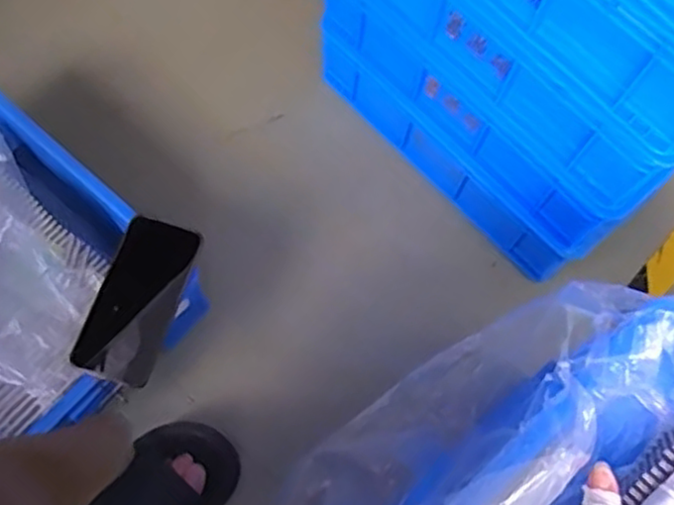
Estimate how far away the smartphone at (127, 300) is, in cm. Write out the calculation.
Edges: (163, 221), (102, 371)
Actual size across the line of sight ≈ 16.0 cm
Apparent size = sqrt((163 - 102)^2 + (371 - 221)^2) = 162 px
Focal length ≈ 680 px
Depth = focal length * actual size / apparent size = 680 * 16.0 / 162 = 67.2 cm
